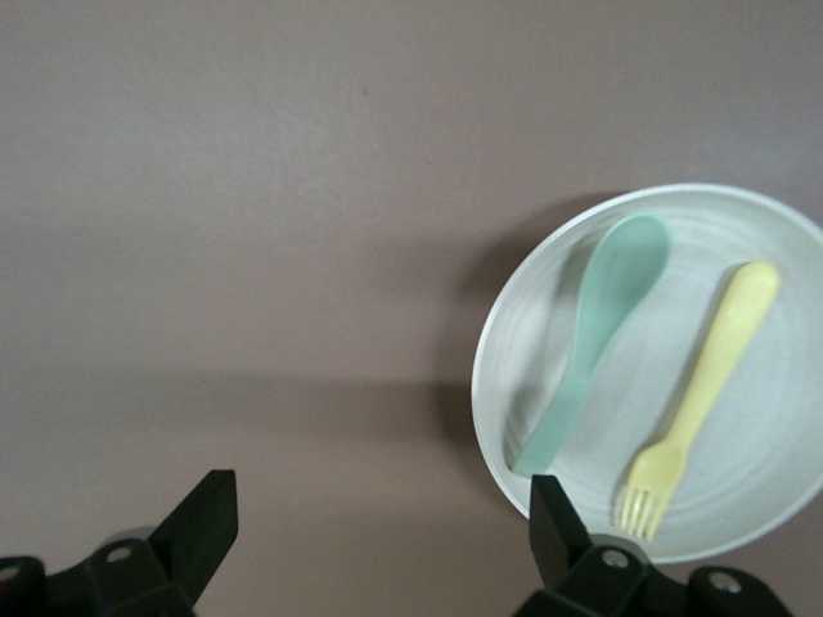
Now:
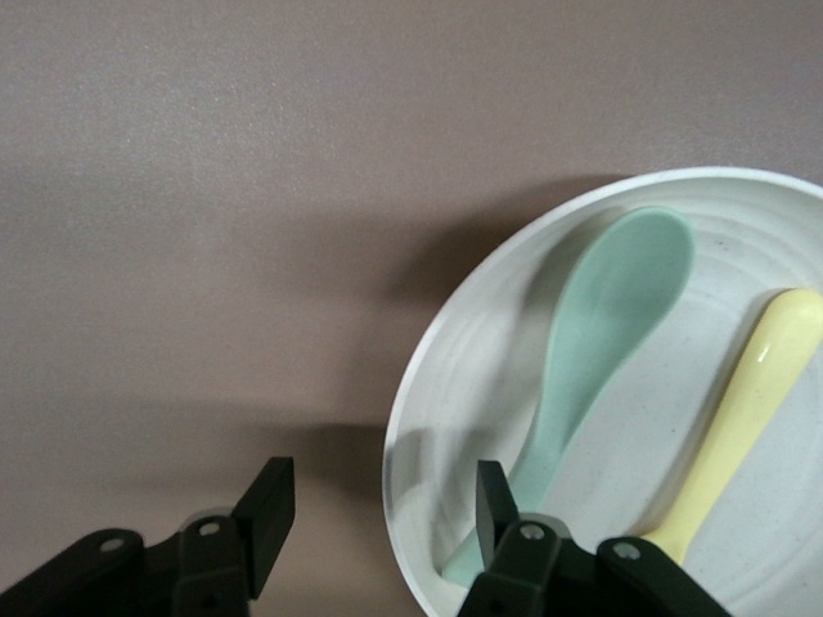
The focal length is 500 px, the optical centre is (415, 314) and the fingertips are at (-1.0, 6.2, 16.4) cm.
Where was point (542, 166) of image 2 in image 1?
[568, 188]
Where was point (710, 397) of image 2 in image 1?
[697, 342]
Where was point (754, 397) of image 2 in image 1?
[728, 340]
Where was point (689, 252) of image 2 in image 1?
[670, 241]
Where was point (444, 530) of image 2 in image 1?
[511, 440]
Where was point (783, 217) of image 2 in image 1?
[737, 214]
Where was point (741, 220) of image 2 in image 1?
[708, 217]
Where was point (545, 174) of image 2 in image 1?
[571, 193]
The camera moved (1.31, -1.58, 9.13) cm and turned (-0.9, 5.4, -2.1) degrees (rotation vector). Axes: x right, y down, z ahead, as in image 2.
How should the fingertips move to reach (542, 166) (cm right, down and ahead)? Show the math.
Same point in image 1: (568, 188)
Lens distortion: small
Without the rotation = (568, 188) rotated by (0.9, -5.4, 2.1) degrees = (523, 188)
Disparity in y = 188 - 166 = 22 px
Pixels from centre = 188 - 314 = -126 px
Depth = (focal length * move down - pixels from centre * move ahead) / disparity = (500 * (-1.58) - (-126) * 9.13) / 22 = (-790 - (-1150.38)) / 22 = 360.38 / 22 = 16.4 cm
Right of the camera = (x - centre x) * depth / focal length = (542 - 415) * 16.4 / 500 = 4.2 cm
Down from the camera = (y - centre y) * depth / focal length = (166 - 314) * 16.4 / 500 = -4.9 cm
Offset = (right, down, depth) - fingertips = (4.2, -4.9, 16.4) - (-1.0, 6.2, 16.4) = (5.2, -11.1, 0.0) cm
If I closed now, would that point be between the fingertips? no
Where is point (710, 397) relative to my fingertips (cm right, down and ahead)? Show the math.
Same point in image 1: (697, 342)
Lens distortion: small
Without the rotation = (697, 342) rotated by (0.9, -5.4, 2.1) degrees = (637, 342)
Disparity in x = 637 - 710 = -73 px
Pixels from centre = 637 - 415 = 222 px
Depth = (focal length * move right - pixels from centre * move ahead) / disparity = (500 * 1.31 - 222 * 9.13) / (-73) = (655 - 2026.86) / (-73) = -1371.86 / (-73) = 18.8 cm
Right of the camera: about 11.2 cm
Down from the camera: about 3.2 cm
Offset = (right, down, depth) - fingertips = (11.2, 3.2, 18.8) - (-1.0, 6.2, 16.4) = (12.2, -3.0, 2.4) cm
If I closed now, would that point be between the fingertips? no
